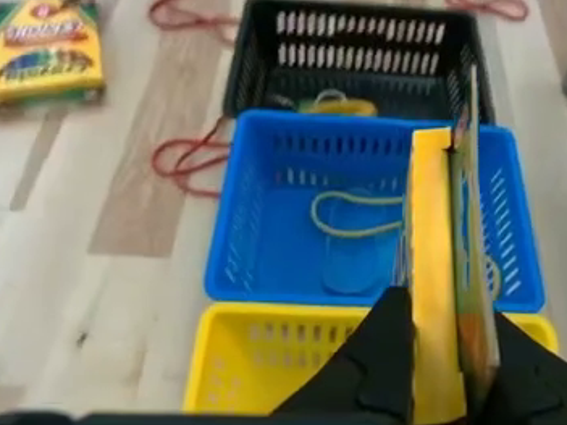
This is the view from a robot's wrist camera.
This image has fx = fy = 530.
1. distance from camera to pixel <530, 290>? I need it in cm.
Roughly 22.7 cm from the viewpoint.
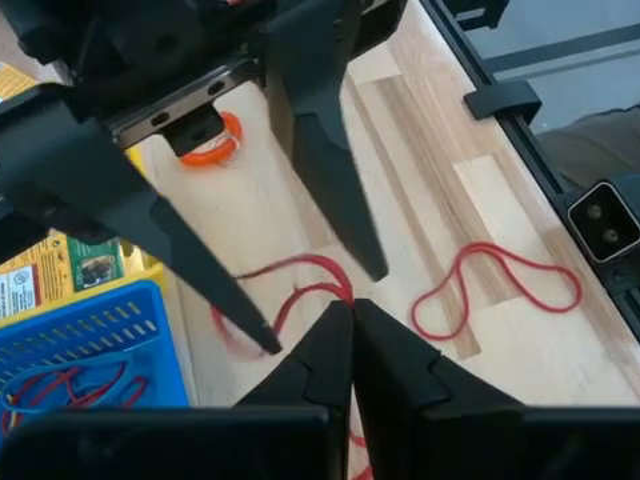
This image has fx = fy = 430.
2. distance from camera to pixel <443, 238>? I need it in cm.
Roughly 30.8 cm from the viewpoint.
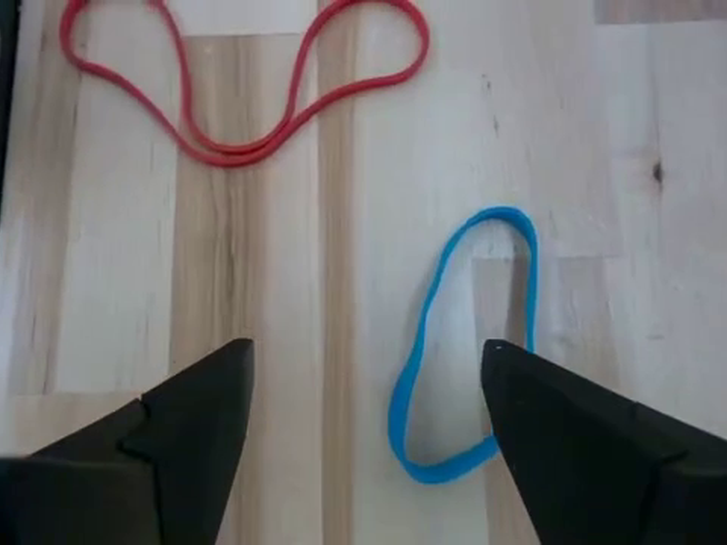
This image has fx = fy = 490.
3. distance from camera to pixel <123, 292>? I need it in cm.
Roughly 13.8 cm from the viewpoint.
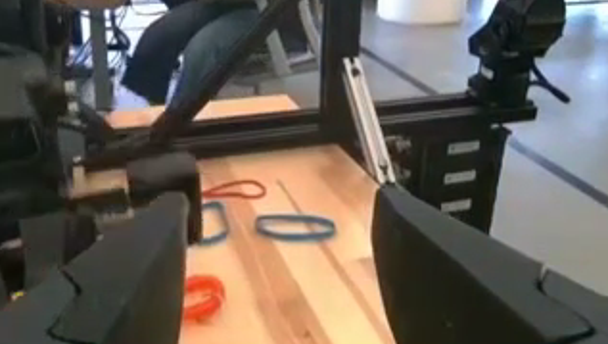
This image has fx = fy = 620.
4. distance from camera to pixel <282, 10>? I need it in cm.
Roughly 67.0 cm from the viewpoint.
